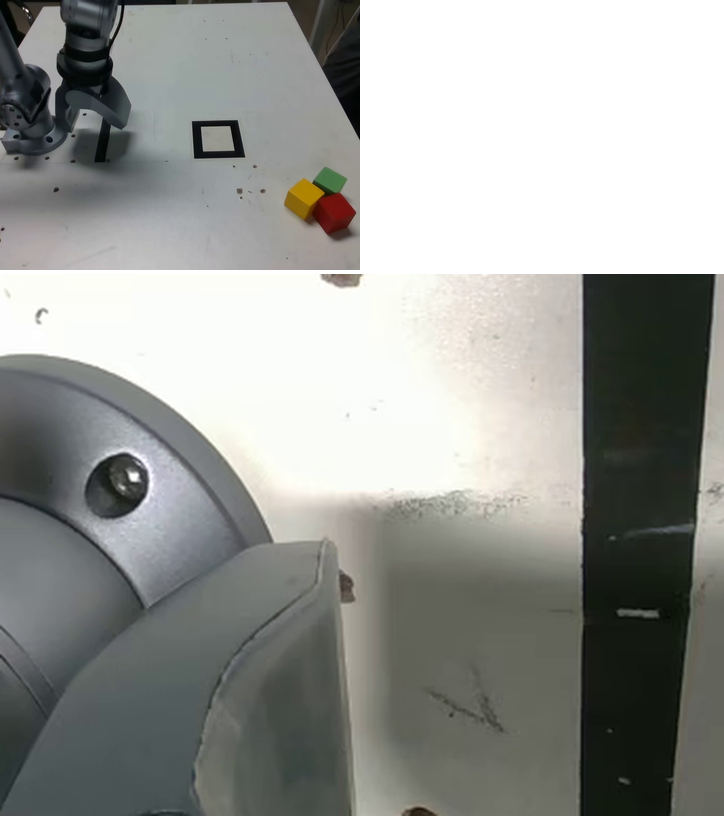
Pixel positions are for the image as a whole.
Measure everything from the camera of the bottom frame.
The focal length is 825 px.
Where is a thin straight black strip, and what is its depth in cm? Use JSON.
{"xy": [640, 500], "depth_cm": 15.0}
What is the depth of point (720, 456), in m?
0.141
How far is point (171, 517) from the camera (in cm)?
16.6
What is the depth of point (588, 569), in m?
0.160
